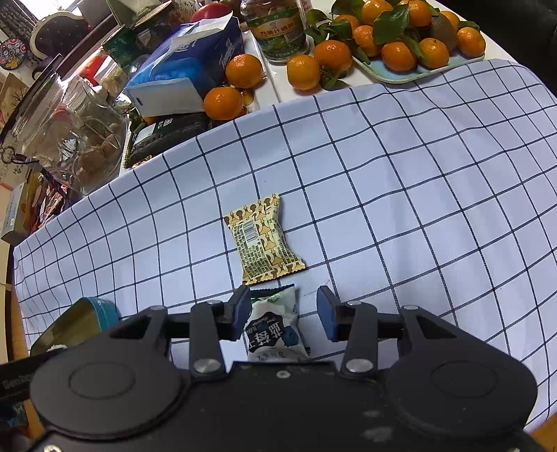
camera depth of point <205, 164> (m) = 0.248
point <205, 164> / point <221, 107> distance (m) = 0.062
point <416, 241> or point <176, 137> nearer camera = point <416, 241>
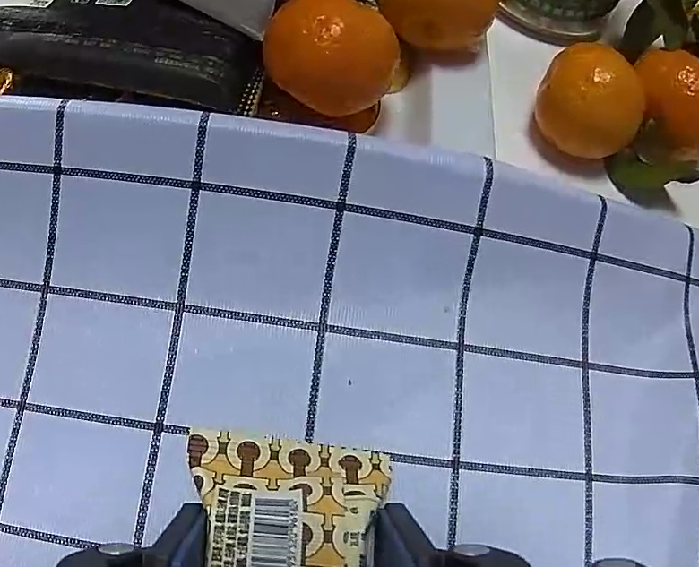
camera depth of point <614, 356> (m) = 0.199
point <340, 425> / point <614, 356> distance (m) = 0.090
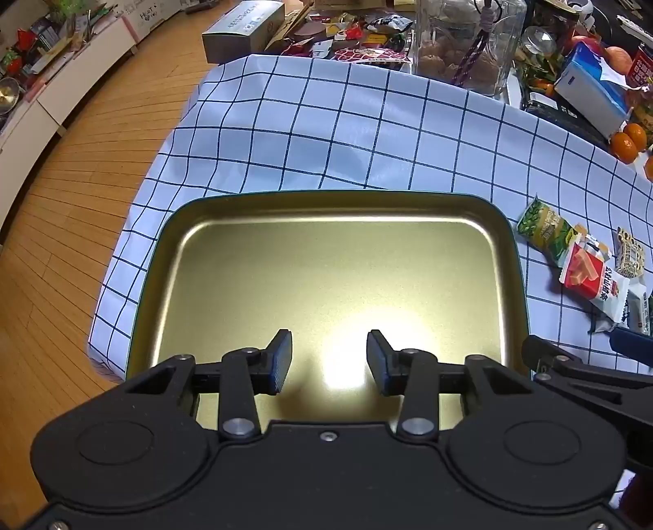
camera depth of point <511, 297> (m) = 0.211
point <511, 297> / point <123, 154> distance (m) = 1.125
